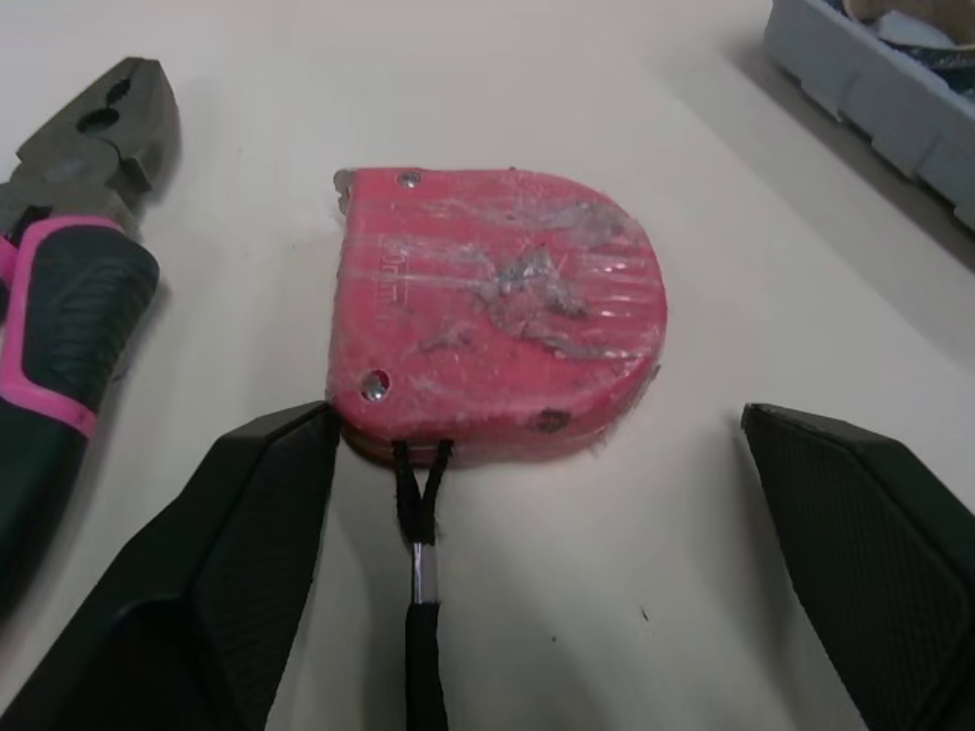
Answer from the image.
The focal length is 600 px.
Query: In this image, is the tape measure narrower than 3.9 cm?
(a) No
(b) Yes
Result: (a) No
